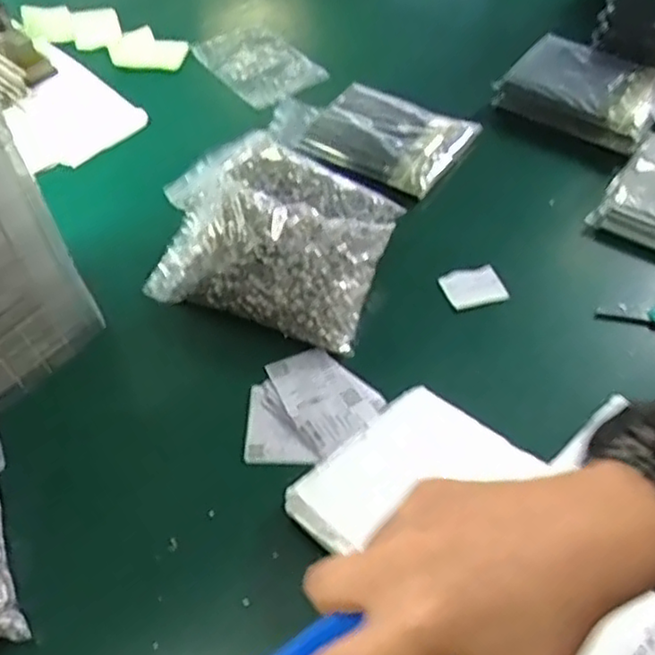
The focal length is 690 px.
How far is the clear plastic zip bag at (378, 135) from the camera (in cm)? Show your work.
Endpoints: (323, 109), (454, 163)
Actual size ≈ 17.6 cm
Size in pixels = √((454 − 323)² + (163 − 109)²) = 142 px
Depth = focal length × actual size ÷ size in pixels = 690 × 17.6 ÷ 142 = 85.5 cm
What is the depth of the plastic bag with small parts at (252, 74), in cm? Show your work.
Endpoints: (191, 46), (328, 75)
Actual size ≈ 19.9 cm
Size in pixels = √((328 − 191)² + (75 − 46)²) = 140 px
Depth = focal length × actual size ÷ size in pixels = 690 × 19.9 ÷ 140 = 98.1 cm
